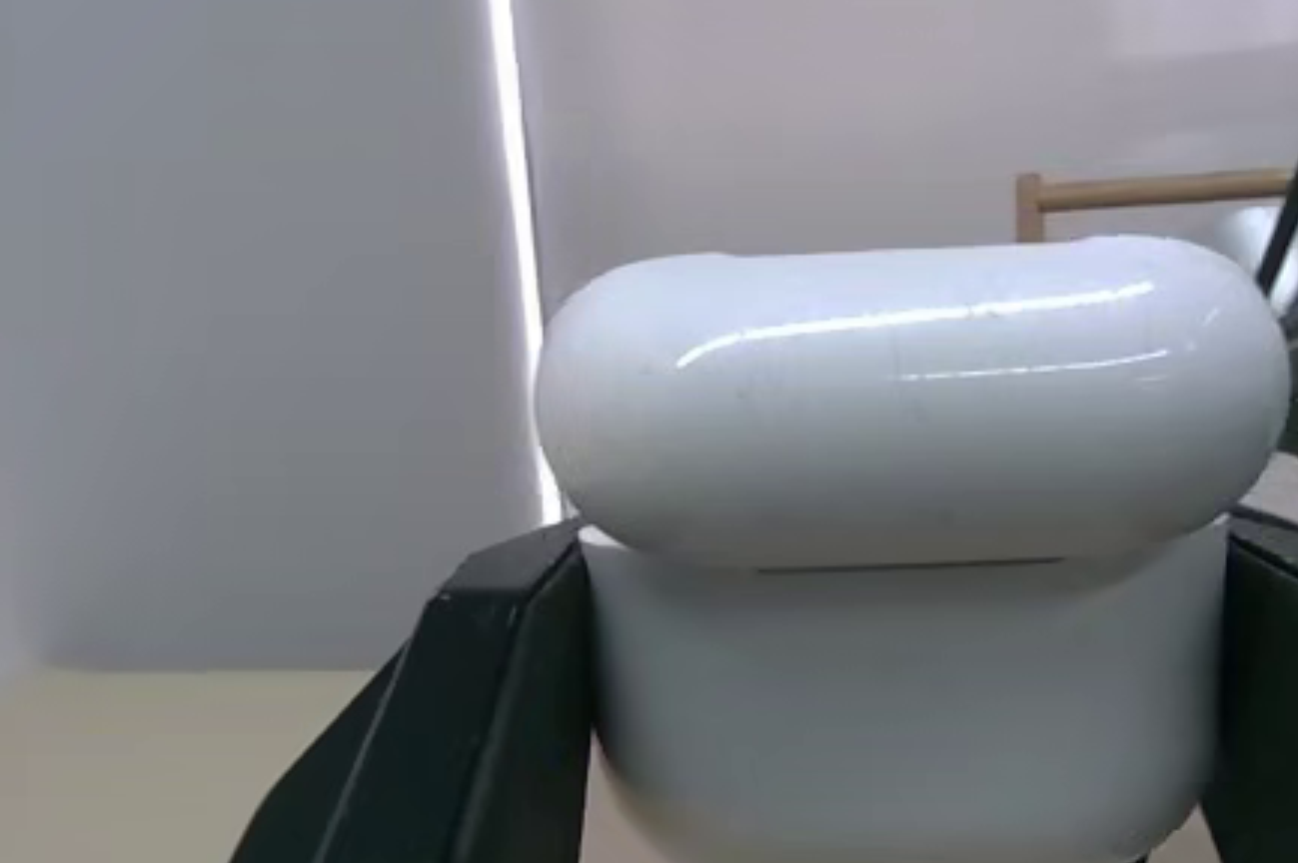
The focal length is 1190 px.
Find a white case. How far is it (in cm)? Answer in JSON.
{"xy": [912, 579], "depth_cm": 8.4}
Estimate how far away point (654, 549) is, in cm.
8.0
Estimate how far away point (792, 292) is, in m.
0.077
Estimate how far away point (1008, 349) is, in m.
0.074
